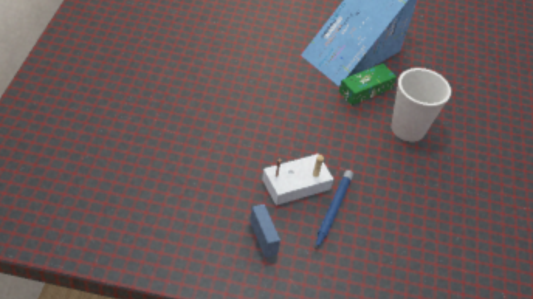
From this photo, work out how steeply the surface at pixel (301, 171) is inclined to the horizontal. roughly 1°
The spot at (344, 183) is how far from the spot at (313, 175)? roughly 42 mm
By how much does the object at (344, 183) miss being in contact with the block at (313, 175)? roughly 8 mm
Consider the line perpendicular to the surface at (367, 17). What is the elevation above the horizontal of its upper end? roughly 47°
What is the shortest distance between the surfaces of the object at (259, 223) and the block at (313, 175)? roughly 28 mm
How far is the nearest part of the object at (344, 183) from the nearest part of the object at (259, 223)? roughly 44 mm
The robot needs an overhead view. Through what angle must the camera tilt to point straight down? roughly 42°
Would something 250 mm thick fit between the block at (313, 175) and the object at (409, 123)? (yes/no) no
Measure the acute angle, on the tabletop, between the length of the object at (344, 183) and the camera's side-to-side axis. roughly 68°
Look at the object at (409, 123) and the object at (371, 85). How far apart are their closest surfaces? roughly 45 mm
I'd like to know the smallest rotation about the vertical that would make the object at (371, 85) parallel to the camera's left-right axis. roughly 33°
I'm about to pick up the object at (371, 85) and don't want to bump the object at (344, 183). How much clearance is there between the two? roughly 127 mm
